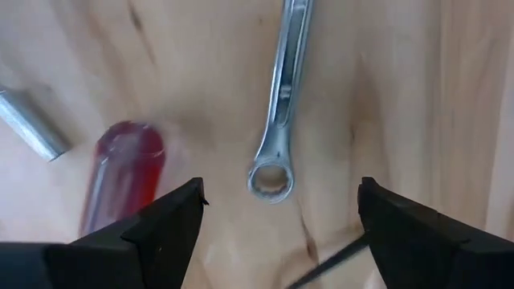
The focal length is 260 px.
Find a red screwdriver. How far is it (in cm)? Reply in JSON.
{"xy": [120, 181], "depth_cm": 10.4}
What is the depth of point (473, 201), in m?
0.126
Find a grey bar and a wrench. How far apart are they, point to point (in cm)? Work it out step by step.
Grey bar: at (28, 124), depth ≈ 11.0 cm
Wrench: at (281, 104), depth ≈ 10.5 cm
Gap in the image plane ≈ 10.8 cm
Depth gap = 11.0 − 10.5 = 0.5 cm
Total distance = √(gap in the image plane² + depth gap²) = √(10.8² + 0.5²) = 10.8 cm
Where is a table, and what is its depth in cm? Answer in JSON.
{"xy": [402, 95], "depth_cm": 10.7}
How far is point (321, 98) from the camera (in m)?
0.107
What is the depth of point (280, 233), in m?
0.133
